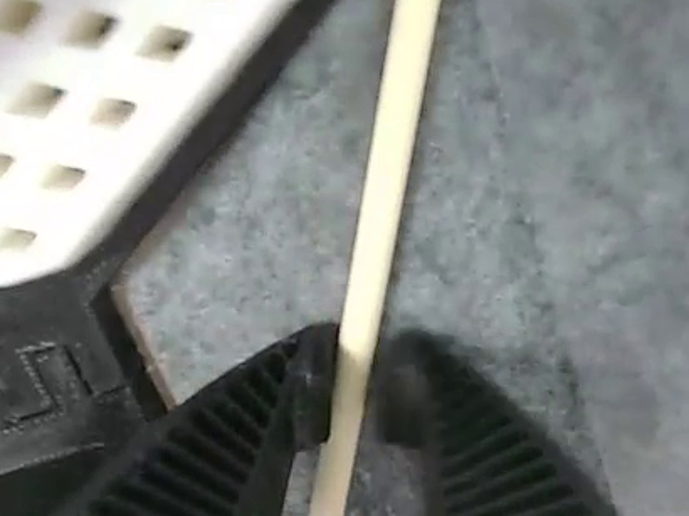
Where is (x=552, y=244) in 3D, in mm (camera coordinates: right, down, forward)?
(32, -2, 115)

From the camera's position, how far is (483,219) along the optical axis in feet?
0.381

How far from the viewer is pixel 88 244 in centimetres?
10.7

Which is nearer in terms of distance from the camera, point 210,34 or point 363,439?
point 210,34

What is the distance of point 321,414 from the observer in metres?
0.118

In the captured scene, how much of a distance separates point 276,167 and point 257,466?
4.5 cm

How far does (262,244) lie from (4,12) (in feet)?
0.161

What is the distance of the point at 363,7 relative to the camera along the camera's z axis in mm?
109

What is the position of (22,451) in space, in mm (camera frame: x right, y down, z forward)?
(-53, 32, 131)

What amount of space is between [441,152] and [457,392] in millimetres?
36

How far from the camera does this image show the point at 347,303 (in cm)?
12.2

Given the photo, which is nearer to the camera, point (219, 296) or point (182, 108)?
point (182, 108)

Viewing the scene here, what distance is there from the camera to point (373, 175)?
112 millimetres

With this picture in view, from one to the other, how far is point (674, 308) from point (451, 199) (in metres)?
0.039

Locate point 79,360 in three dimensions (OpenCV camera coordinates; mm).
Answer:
(-42, 16, 124)

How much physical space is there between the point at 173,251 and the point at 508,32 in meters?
0.062

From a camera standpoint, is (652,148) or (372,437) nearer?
(652,148)

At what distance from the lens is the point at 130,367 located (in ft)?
0.416

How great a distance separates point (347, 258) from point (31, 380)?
2.14 inches

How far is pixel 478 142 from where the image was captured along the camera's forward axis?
11.2cm

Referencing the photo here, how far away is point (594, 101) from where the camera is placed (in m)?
0.106
